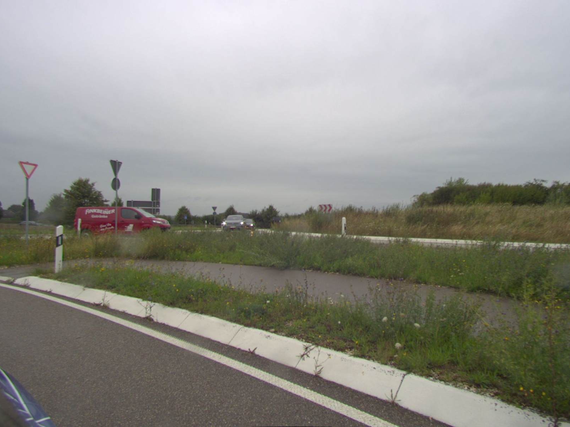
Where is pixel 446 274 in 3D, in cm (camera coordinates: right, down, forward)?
(307, 112, 667)

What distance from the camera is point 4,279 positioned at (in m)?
8.70

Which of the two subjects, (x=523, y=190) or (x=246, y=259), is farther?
(x=523, y=190)

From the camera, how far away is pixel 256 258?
10.2m

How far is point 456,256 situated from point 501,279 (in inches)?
46.3

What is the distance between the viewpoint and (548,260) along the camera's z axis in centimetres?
593

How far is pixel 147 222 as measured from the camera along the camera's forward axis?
64.1 ft

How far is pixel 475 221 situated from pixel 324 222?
936 centimetres

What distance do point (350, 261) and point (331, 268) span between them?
1.53 feet

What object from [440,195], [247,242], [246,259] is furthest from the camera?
[440,195]

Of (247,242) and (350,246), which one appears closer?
(350,246)

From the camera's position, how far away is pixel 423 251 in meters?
8.26

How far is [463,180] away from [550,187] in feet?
35.6

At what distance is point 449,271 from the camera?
7025mm

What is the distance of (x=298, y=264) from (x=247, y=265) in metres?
1.61

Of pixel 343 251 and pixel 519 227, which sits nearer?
pixel 343 251

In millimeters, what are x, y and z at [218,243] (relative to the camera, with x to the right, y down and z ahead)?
(-2173, 953, 11654)

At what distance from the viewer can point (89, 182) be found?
132ft

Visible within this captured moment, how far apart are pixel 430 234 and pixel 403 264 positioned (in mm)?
12857

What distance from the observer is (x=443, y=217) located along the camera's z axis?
20.5m

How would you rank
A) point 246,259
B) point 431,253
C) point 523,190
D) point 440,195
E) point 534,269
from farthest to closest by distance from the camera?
point 440,195 > point 523,190 > point 246,259 > point 431,253 > point 534,269

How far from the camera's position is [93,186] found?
39.6m

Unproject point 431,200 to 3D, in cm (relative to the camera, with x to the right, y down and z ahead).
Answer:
(1567, -133, 3764)
